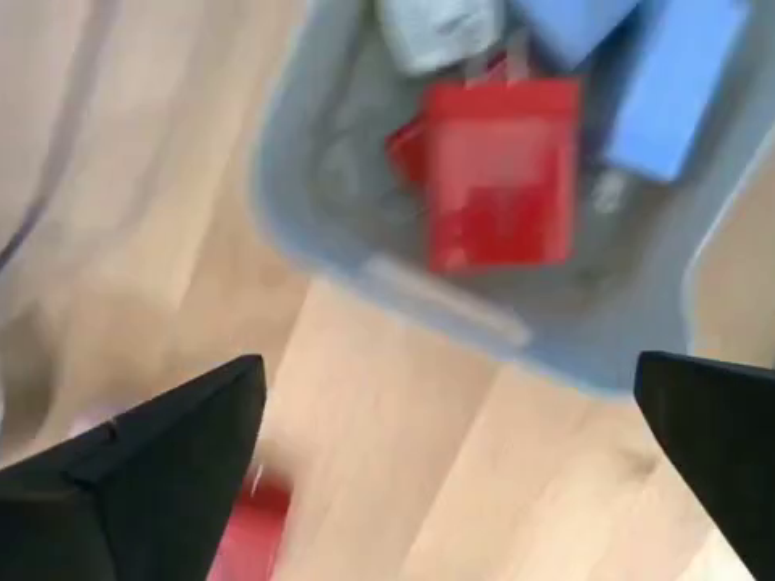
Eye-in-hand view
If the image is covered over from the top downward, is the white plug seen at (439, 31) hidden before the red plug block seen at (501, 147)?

yes

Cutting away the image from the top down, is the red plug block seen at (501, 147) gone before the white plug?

no

